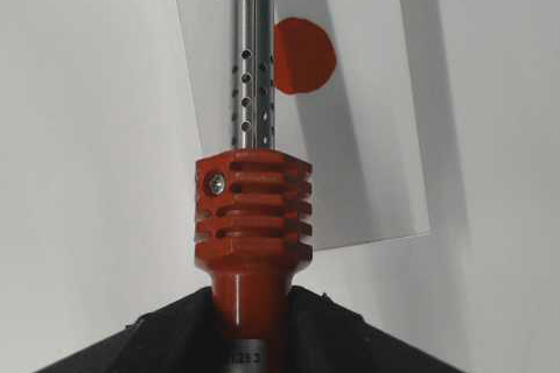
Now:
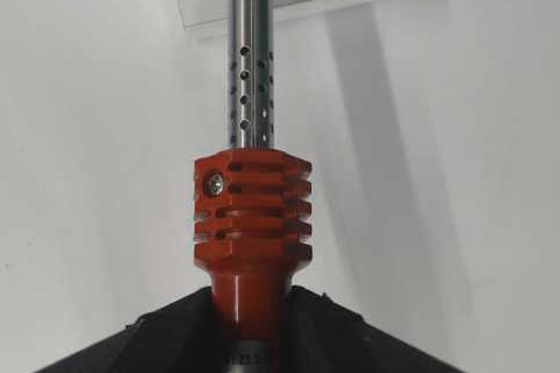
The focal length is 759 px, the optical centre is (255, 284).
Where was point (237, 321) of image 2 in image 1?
moved
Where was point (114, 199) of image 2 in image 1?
out of view
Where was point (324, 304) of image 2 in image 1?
on the gripper
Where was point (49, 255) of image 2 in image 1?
out of view
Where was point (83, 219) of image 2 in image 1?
out of view
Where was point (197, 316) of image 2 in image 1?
on the gripper
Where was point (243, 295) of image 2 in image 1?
moved
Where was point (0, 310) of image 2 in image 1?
out of view
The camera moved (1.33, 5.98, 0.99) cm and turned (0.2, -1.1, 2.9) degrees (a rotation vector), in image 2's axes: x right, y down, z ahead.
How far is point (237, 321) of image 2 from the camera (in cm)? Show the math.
Match in image 1: it moved, so can't triangulate
Depth by eye ~ 14.8 cm
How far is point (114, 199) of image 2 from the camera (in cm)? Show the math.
Match in image 1: out of view, so can't triangulate
Depth by eye ~ 21.5 cm
